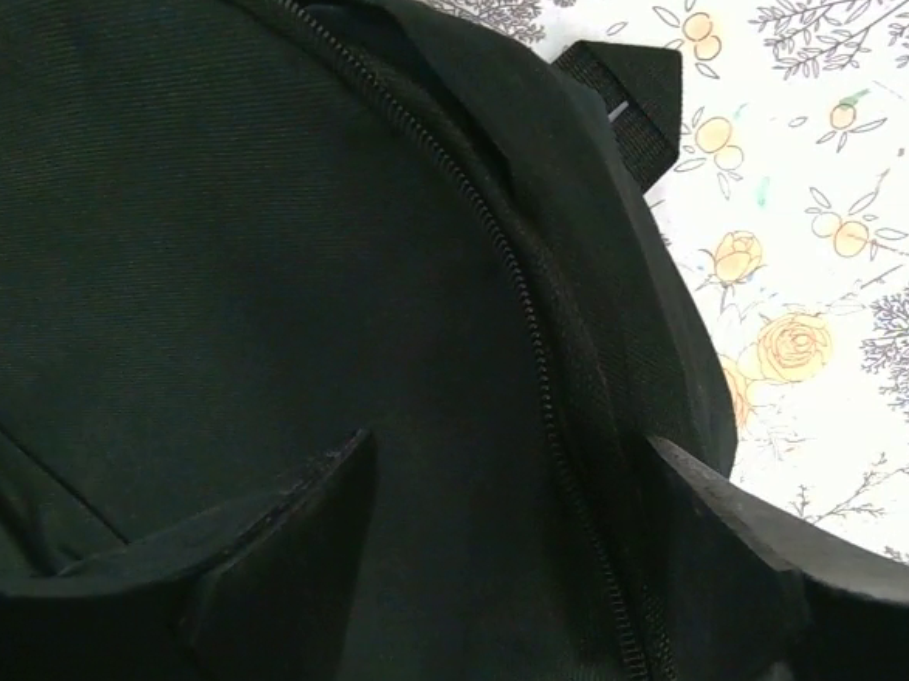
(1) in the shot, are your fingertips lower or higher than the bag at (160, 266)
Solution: lower
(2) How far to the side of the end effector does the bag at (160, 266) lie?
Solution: left 8.5 centimetres
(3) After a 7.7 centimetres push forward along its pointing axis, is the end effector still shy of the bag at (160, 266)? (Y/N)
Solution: N
